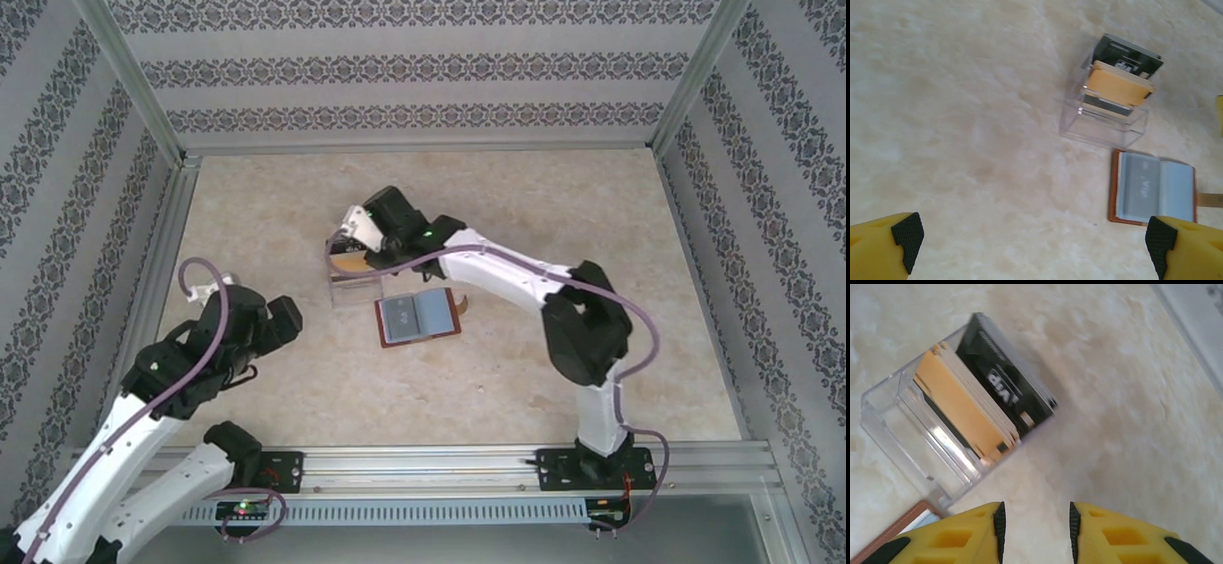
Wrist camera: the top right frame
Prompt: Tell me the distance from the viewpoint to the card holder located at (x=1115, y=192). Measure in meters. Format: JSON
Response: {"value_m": 0.323}

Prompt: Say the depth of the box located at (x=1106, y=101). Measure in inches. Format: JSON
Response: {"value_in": 12.2}

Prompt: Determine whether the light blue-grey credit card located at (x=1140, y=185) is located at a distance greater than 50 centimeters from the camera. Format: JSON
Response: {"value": false}

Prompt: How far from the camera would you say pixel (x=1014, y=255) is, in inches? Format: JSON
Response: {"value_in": 10.6}

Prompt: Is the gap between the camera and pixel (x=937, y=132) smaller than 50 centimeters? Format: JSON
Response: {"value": true}

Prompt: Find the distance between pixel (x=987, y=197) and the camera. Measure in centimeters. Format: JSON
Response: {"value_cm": 27.3}

